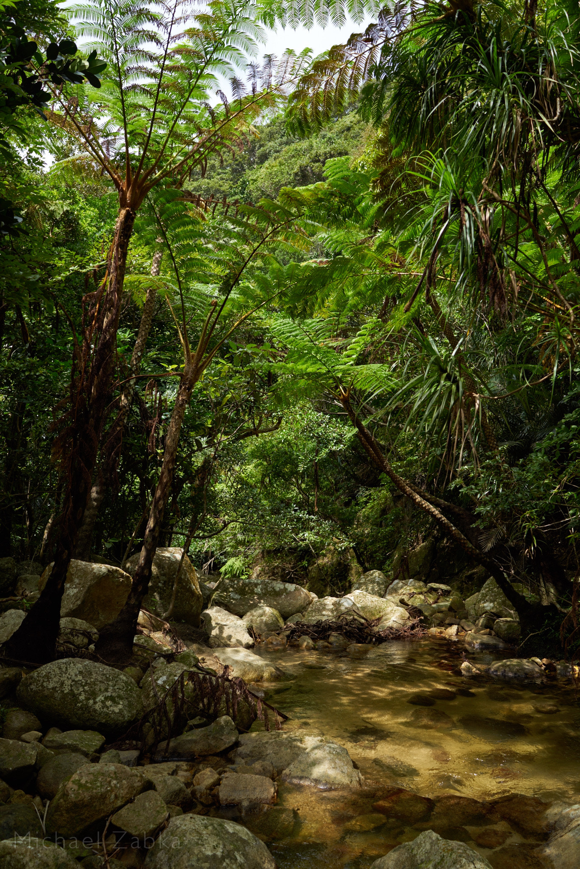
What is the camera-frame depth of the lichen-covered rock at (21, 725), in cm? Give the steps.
Edge pixels: (2, 725), (41, 725)
True size across the view ≈ 23.4 cm
Apparent size = 41 - 2 = 39 px
Focal length ≈ 540 px
Distance = focal length * true size / apparent size = 540 * 23.4 / 39 = 324.0 cm
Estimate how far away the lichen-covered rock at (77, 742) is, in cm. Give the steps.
Edge pixels: (44, 736), (100, 748)
True size across the view ≈ 33.9 cm
Apparent size = sqrt((100 - 44)^2 + (748 - 736)^2) = 57 px
Distance = focal length * true size / apparent size = 540 * 33.9 / 57 = 321.2 cm
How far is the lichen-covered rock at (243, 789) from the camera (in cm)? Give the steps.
Edge pixels: (217, 789), (277, 787)
True size across the view ≈ 33.5 cm
Apparent size = sqrt((277 - 217)^2 + (789 - 787)^2) = 60 px
Distance = focal length * true size / apparent size = 540 * 33.5 / 60 = 301.5 cm
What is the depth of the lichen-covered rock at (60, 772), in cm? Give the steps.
Edge pixels: (38, 794), (80, 753)
True size across the view ≈ 29.7 cm
Apparent size = sqrt((80 - 38)^2 + (794 - 753)^2) = 59 px
Distance = focal length * true size / apparent size = 540 * 29.7 / 59 = 271.8 cm
